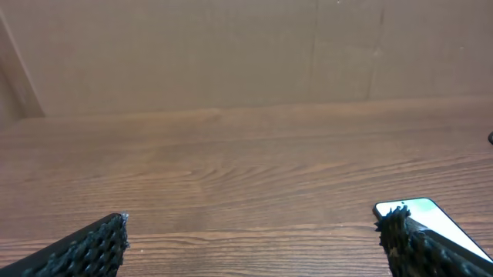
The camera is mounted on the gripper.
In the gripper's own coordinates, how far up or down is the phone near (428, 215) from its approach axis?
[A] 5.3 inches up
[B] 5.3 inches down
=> B
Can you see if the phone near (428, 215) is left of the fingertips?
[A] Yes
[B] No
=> B
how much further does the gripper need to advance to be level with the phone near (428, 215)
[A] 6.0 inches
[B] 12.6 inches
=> A
